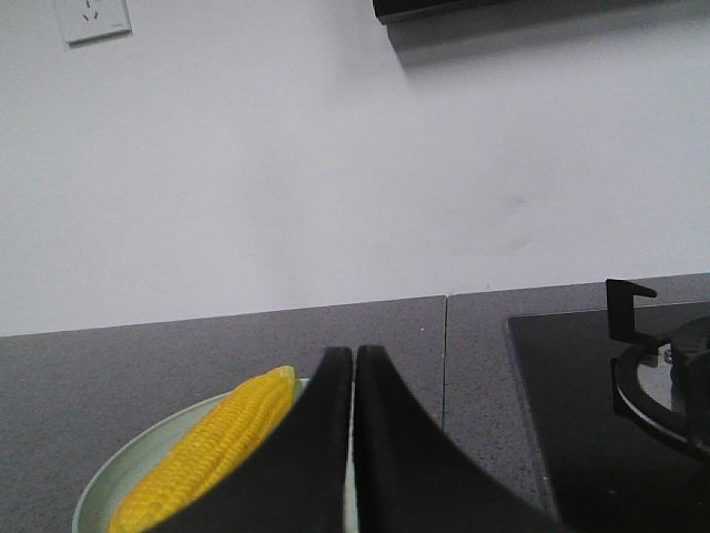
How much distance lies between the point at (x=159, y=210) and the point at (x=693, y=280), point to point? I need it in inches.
Best guess: 24.3in.
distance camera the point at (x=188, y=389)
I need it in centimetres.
It's roughly 48.8cm from the lens.
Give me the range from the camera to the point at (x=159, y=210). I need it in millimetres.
699mm from the camera.
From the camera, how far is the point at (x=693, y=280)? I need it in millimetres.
Roughly 577mm.
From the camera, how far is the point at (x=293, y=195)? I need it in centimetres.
It's about 65.8cm away.
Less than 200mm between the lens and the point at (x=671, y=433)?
no
